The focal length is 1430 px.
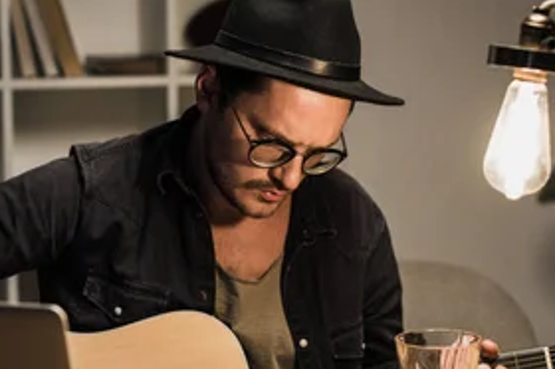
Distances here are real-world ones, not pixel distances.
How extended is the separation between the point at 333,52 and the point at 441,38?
6.48ft

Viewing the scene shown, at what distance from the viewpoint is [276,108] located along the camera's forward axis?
220 cm

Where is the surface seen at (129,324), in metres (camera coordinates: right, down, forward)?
(-0.25, 0.24, 2.40)

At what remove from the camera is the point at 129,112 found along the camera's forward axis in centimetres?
399

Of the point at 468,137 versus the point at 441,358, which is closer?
the point at 441,358

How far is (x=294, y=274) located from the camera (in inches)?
97.0

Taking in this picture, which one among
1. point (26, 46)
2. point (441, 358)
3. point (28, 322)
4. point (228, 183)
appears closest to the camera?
point (28, 322)

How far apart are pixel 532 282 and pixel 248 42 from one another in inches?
90.2

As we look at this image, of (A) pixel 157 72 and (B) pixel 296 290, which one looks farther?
(A) pixel 157 72

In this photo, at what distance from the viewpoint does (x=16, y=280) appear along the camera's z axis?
3.72 metres

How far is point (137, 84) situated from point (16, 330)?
247cm

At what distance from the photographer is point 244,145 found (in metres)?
2.26

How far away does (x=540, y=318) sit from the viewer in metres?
4.33

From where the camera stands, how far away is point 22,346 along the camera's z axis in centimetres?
124

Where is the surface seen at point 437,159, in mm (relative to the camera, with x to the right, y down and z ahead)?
(469, -73, 4202)

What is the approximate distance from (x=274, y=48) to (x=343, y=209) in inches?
17.4

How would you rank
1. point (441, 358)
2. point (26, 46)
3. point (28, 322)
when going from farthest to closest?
point (26, 46) > point (441, 358) > point (28, 322)

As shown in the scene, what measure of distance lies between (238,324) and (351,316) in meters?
0.22

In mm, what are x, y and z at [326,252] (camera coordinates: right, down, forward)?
(85, 120, 2502)

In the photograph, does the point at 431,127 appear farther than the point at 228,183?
Yes

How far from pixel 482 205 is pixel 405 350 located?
2.63 m

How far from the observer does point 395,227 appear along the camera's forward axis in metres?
4.20

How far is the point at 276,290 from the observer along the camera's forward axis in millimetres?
2465
